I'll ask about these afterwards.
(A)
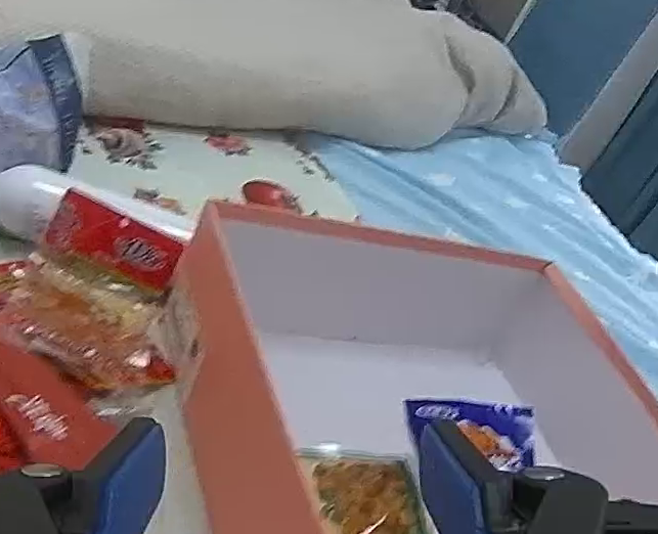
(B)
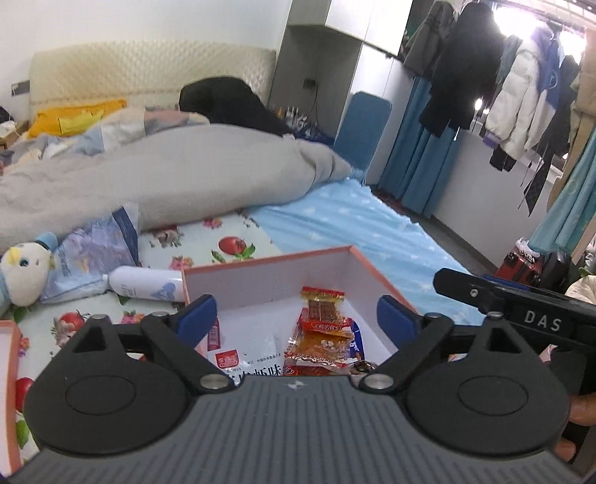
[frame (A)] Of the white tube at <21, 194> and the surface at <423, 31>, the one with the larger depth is the surface at <423, 31>.
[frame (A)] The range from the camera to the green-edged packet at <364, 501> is 50.4cm.
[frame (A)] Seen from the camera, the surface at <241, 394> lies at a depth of 43.1cm.
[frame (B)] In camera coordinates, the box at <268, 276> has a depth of 49.8cm.
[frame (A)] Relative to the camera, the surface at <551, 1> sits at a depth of 202.3cm.
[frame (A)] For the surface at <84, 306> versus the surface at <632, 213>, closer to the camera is the surface at <84, 306>.
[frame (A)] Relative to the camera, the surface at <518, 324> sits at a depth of 70.8cm.
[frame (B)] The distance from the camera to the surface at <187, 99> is 116.3cm.
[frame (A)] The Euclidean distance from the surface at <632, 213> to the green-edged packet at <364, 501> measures 239.5cm.
